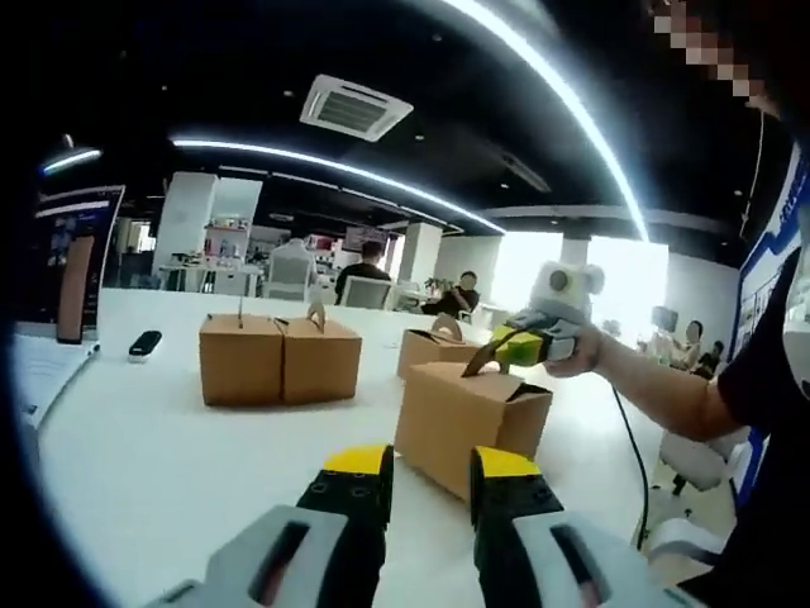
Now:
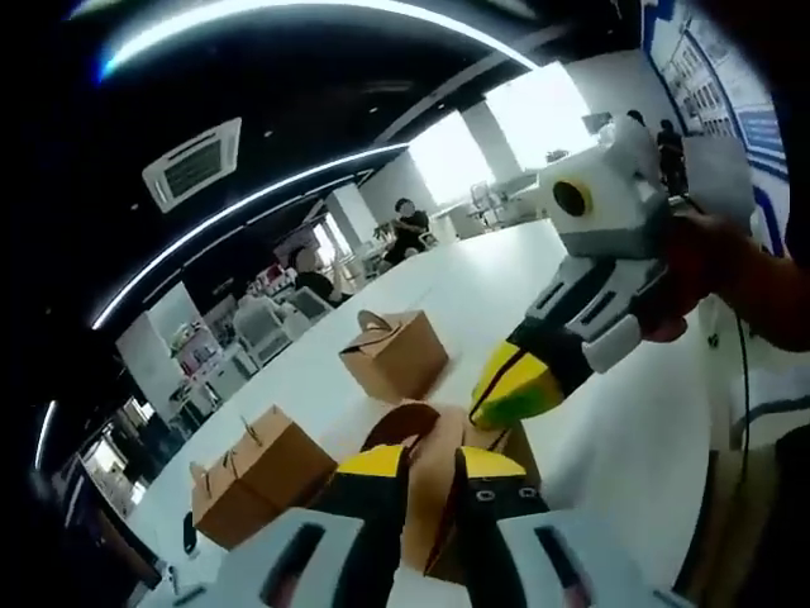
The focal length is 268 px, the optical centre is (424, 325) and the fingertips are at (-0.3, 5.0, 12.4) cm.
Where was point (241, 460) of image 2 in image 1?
[291, 328]
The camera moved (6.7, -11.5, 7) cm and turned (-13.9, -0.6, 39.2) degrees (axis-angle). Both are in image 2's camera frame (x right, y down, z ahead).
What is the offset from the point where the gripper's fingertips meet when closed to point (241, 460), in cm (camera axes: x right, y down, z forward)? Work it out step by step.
Match in image 1: (291, 328)
Lens distortion: too large to triangulate
Estimated depth ≈ 21.6 cm
Right of the camera ≈ -20.2 cm
Down from the camera ≈ 14.9 cm
Offset = (right, down, depth) - fingertips = (-20.2, 14.9, 21.6) - (-0.3, 5.0, 12.4) = (-19.9, 9.9, 9.2) cm
Is that point where the fingertips would close? no
